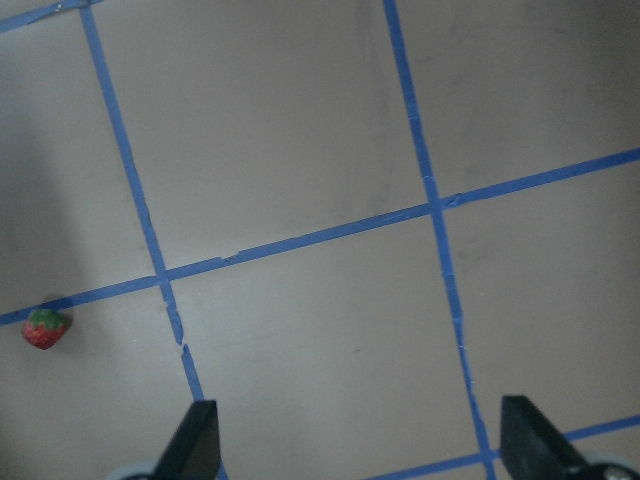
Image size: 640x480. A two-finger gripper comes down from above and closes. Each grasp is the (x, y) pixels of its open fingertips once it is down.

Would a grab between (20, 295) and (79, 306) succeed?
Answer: No

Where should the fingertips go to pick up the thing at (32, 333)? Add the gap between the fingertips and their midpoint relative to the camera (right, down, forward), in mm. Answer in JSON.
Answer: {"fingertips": [[32, 298], [66, 351]], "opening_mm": 55, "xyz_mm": [-240, 74, 408]}

